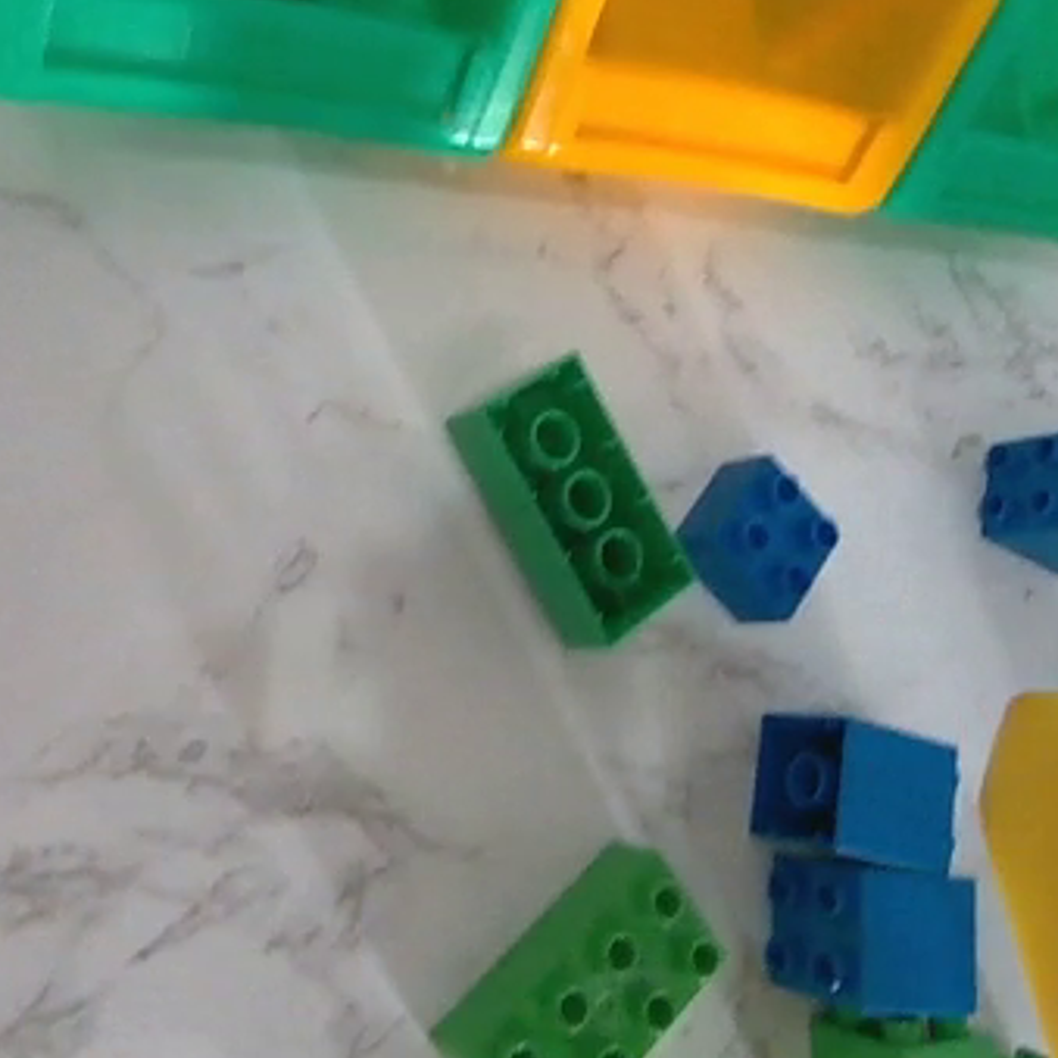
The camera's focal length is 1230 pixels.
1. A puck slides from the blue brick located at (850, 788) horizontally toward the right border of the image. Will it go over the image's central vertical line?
no
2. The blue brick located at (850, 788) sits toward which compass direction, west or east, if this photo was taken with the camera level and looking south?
west
